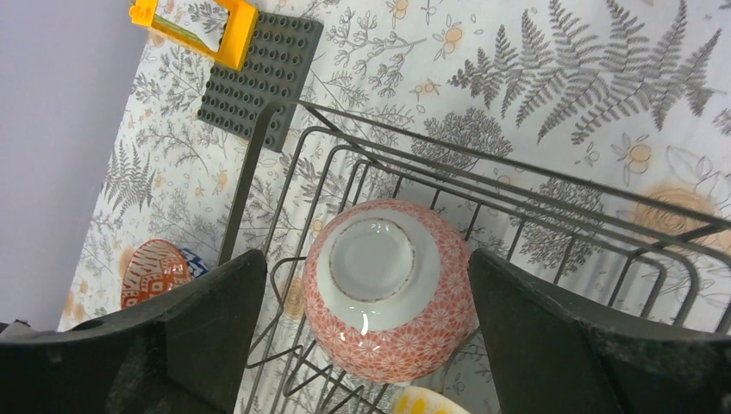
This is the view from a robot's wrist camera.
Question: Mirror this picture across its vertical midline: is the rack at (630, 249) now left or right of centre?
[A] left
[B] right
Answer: A

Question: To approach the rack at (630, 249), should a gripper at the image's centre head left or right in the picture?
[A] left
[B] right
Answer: B

